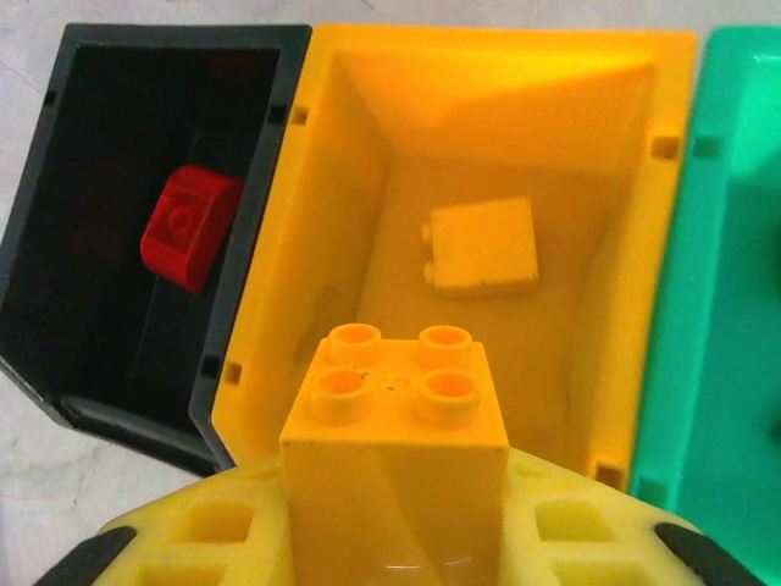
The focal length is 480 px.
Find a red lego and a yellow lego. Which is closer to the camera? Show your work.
Red lego: pixel (188, 226), depth ~ 23.8 cm
Yellow lego: pixel (481, 243), depth ~ 18.3 cm
Depths: 18.3 < 23.8
Closer: yellow lego
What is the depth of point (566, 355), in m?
0.197
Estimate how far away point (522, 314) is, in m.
0.204
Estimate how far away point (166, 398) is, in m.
0.253
